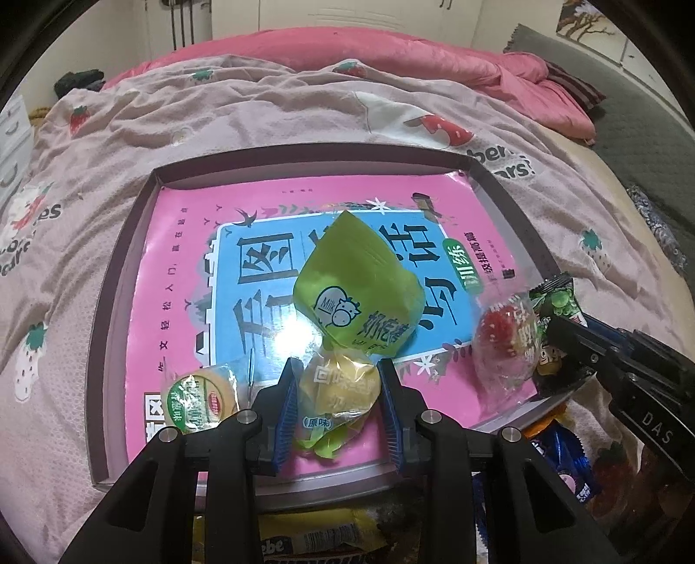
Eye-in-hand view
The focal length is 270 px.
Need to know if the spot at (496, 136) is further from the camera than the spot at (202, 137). yes
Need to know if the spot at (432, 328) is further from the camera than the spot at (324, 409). yes
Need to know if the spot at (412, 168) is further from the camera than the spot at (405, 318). yes
